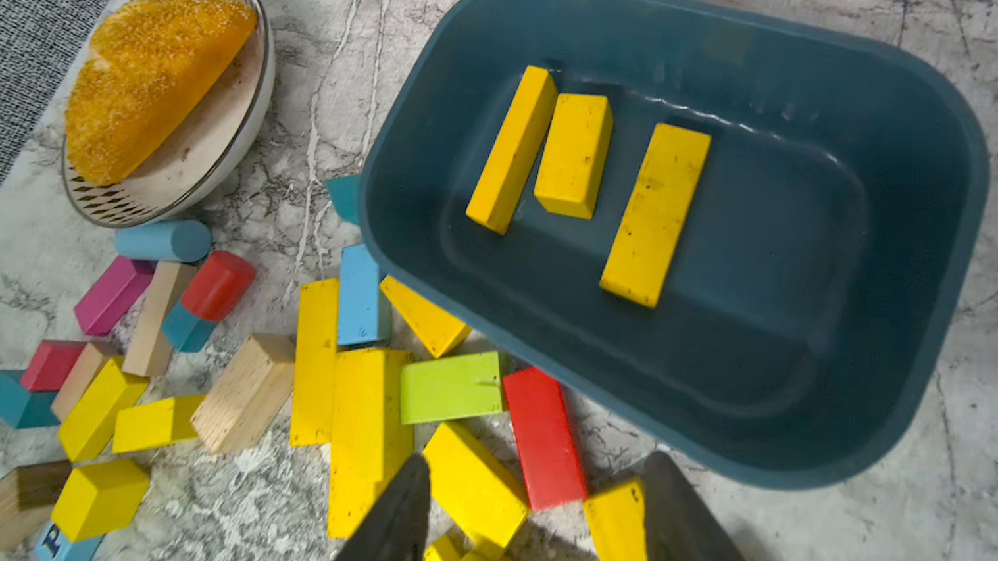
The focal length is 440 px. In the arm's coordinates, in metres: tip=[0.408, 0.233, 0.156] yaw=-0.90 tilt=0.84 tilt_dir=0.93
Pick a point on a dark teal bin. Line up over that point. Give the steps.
Dark teal bin: pixel (947, 176)
Spot straight below the gripper: (616, 437)
Error right in the picture ≈ 0.132 m
Error up in the picture ≈ 0.088 m
Picture right, in the arm's axes = (cos(yaw), sin(yaw)) = (cos(-0.90), sin(-0.90)) = (0.622, -0.783)
Picture up, in the arm's axes = (-sin(yaw), cos(yaw)) = (0.783, 0.622)
Move = error right × picture right + error up × picture up = 0.132 × (0.622, -0.783) + 0.088 × (0.783, 0.622) = (0.151, -0.049) m
Goal = tip + move = (0.408, 0.233) + (0.151, -0.049) = (0.559, 0.184) m
Length of the move = √(0.151² + (-0.049)²) = 0.159 m
Lined up before moving (within 0.02 m)? 0.159 ≥ 0.02, so no
